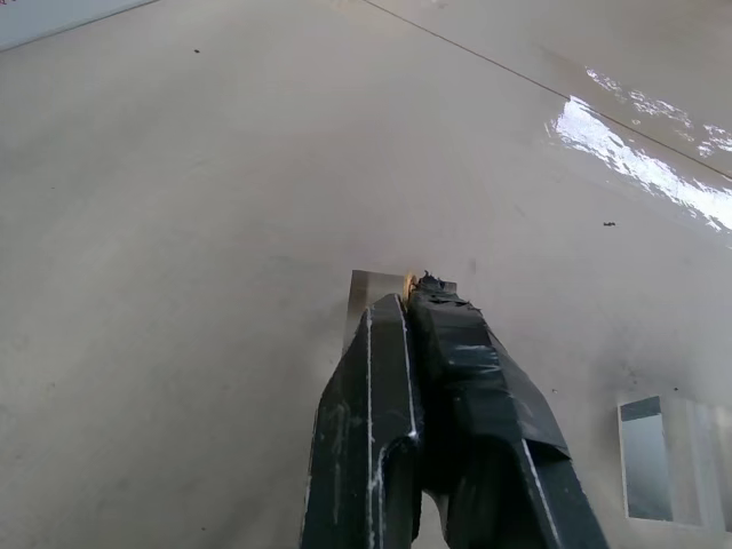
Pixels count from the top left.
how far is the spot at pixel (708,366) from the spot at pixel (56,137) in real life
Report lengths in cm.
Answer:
Close to 21.8 centimeters.
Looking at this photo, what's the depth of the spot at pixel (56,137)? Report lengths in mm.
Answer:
150 millimeters or so.
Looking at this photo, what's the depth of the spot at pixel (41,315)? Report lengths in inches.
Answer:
The camera is 4.7 inches from the spot at pixel (41,315).
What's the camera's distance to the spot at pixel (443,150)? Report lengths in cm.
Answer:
16.6 centimeters.
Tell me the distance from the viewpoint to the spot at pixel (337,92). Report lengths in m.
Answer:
It's 0.175 meters away.
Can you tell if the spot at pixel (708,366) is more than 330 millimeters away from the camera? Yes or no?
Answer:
no
